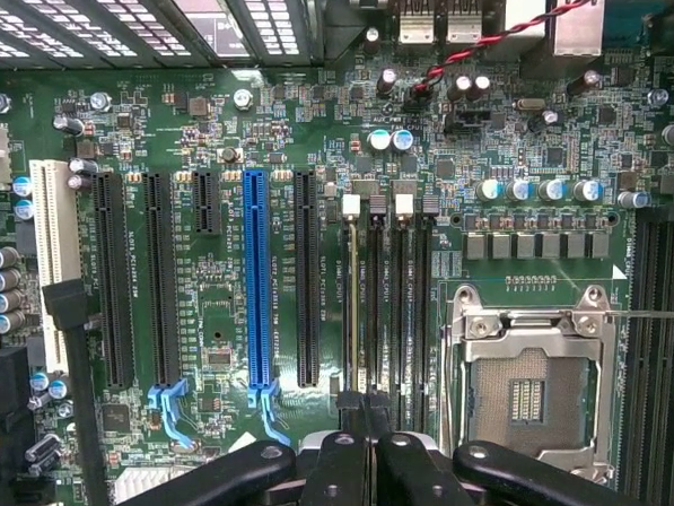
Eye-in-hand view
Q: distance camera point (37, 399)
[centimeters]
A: Around 18.7 centimeters.
